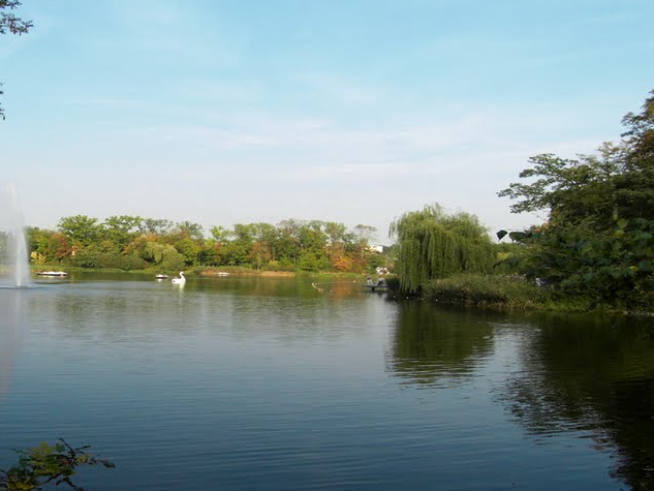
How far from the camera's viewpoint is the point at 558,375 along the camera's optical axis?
49.4 ft

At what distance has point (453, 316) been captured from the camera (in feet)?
98.6

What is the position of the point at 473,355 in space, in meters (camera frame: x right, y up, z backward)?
(3.88, -2.91, -18.28)

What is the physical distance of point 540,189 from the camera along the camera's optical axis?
34.6 meters

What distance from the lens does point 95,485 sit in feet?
23.1

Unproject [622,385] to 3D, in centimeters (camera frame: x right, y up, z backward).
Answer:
(583, -276, -1384)

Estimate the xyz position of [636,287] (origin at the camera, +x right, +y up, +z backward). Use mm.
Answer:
(1929, -263, -4361)

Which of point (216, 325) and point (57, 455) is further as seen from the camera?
point (216, 325)

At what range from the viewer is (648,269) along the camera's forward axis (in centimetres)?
403

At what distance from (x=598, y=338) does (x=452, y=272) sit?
19032mm

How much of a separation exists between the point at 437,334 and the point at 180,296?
2308cm

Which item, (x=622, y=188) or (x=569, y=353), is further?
(x=622, y=188)

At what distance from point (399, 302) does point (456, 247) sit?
15.5 ft

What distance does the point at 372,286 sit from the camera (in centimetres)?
5852

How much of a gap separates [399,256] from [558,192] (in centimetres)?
1233

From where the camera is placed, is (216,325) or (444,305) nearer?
(216,325)

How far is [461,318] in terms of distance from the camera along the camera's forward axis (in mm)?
29012

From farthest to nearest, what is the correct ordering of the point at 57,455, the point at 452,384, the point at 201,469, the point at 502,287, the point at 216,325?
the point at 502,287 → the point at 216,325 → the point at 452,384 → the point at 201,469 → the point at 57,455

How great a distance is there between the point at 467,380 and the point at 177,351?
7.41 metres

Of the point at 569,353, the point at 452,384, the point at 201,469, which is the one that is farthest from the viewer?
the point at 569,353

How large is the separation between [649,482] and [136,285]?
52.0m

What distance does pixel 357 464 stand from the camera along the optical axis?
8202 millimetres

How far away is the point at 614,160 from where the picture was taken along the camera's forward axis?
35.4 metres
